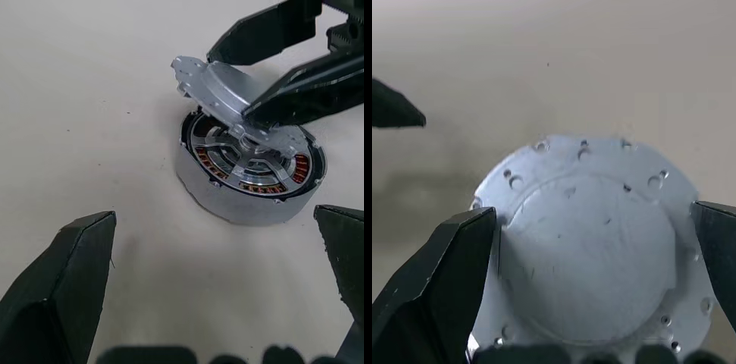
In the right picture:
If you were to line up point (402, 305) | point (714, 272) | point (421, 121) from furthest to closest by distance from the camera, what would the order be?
1. point (421, 121)
2. point (714, 272)
3. point (402, 305)

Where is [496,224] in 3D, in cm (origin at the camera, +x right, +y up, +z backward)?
(-1.9, -1.4, -9.9)

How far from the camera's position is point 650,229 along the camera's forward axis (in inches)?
3.67

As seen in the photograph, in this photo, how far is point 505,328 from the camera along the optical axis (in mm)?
90

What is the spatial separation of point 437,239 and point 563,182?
45 mm

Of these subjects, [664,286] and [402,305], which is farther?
[664,286]

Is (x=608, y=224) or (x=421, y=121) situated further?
(x=421, y=121)

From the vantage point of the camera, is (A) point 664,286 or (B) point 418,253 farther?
(A) point 664,286

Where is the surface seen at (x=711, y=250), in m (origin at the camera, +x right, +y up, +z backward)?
(0.046, -0.020, -0.086)

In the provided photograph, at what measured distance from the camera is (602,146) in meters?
0.104

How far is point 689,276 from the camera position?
0.298 ft

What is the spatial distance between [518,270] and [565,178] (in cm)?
3.3

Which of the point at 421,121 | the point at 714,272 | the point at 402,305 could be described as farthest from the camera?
the point at 421,121

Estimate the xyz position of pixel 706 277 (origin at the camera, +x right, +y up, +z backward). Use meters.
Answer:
(0.047, -0.030, -0.091)

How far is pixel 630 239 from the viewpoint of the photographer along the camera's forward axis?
0.092m

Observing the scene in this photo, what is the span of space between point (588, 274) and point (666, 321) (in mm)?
26

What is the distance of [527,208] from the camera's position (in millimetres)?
99

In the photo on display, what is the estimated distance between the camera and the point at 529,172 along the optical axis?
0.104m

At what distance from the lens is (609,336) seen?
8.5 centimetres

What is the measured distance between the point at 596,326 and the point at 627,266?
19 millimetres

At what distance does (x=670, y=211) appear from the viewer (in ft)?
0.319

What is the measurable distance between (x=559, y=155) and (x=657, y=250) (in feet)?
0.147
